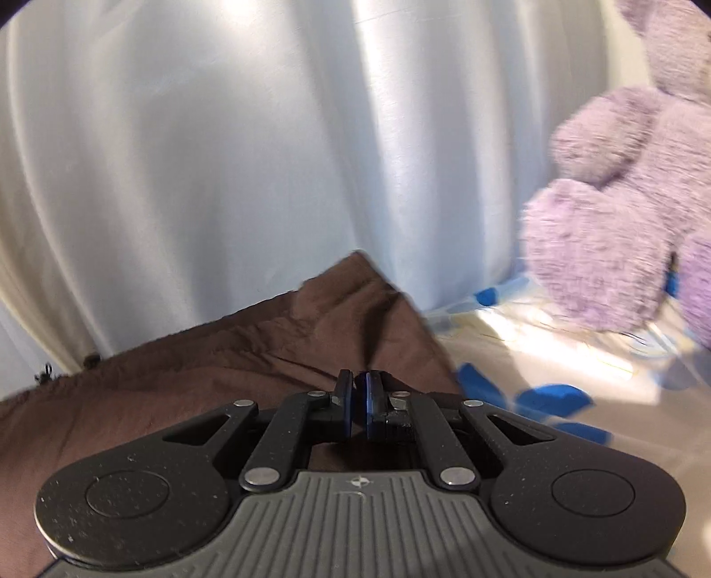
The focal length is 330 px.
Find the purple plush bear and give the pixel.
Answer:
(622, 231)

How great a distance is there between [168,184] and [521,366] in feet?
0.93

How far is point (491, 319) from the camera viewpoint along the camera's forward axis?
206mm

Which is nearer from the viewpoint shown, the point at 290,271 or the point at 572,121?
the point at 572,121

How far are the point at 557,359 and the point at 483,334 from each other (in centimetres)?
5.2

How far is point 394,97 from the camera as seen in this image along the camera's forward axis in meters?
0.21

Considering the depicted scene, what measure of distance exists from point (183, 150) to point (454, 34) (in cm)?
22.9

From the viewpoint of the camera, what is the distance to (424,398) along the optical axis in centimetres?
9.2

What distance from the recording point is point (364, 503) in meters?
0.05

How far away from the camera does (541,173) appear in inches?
10.76

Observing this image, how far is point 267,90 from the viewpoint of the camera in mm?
201

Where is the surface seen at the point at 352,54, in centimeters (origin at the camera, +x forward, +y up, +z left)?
(19.3, 18.0, 0.9)

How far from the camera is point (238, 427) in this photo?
7.2 cm

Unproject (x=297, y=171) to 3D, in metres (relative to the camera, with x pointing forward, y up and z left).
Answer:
(0.241, 0.101, 0.053)

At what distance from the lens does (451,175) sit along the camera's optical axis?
254 mm

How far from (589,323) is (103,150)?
37.3 cm

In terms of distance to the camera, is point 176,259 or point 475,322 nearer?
point 475,322

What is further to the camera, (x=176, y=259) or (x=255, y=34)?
(x=176, y=259)
